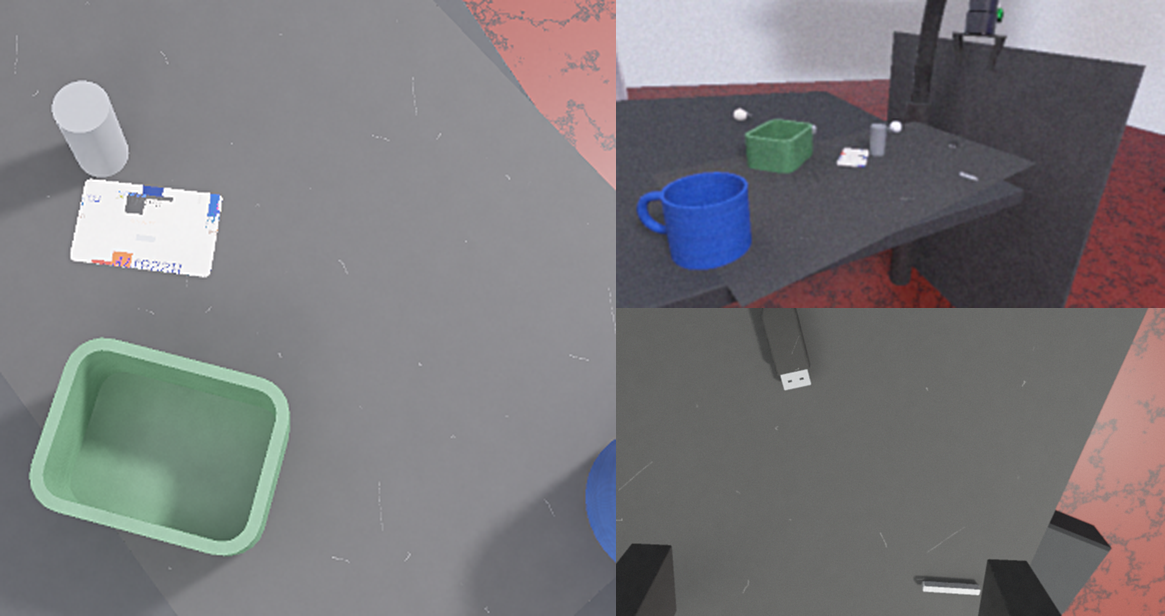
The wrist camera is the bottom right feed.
claw tip to the plug located at column 786, row 342 distance: 17.9cm
the driver bit located at column 950, row 586 offset from the fingertips along pointing direction: 18.7cm
wrist-cam gripper alignment to the driver bit located at column 950, row 586: 6.8cm right / 14.1cm down
